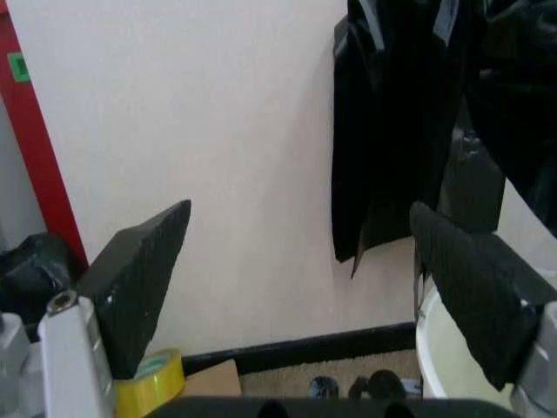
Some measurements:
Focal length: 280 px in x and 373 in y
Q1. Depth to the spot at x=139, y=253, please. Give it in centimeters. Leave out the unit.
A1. 8.7

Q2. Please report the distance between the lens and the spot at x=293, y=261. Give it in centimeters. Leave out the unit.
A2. 54.2

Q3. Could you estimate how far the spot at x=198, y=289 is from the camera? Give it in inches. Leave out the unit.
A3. 21.5

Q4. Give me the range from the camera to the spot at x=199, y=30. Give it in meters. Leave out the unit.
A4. 0.416

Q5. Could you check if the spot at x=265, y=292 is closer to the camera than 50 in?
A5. Yes

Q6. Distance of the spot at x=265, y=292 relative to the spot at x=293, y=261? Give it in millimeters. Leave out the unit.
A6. 75

